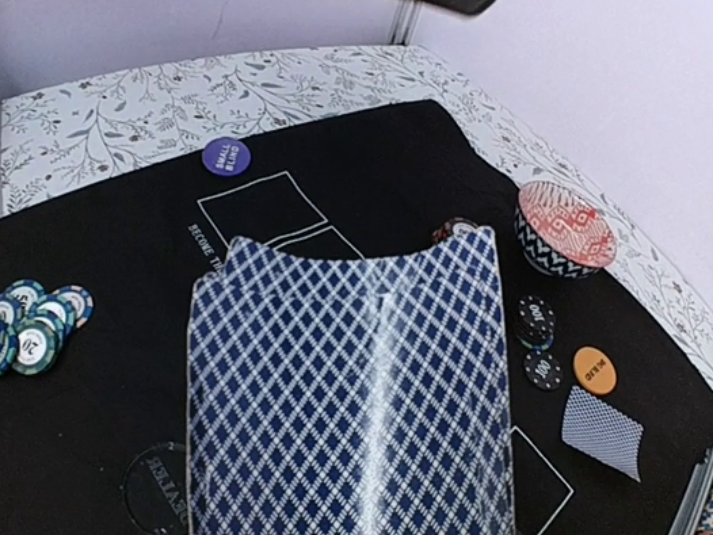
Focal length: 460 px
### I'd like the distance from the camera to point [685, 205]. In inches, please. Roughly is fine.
20

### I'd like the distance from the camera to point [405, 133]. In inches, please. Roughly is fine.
21

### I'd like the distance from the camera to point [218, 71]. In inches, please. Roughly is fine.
22

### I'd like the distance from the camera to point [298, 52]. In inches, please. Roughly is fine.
26

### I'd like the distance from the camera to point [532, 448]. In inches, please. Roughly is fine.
12

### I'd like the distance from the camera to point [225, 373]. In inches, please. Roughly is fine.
3

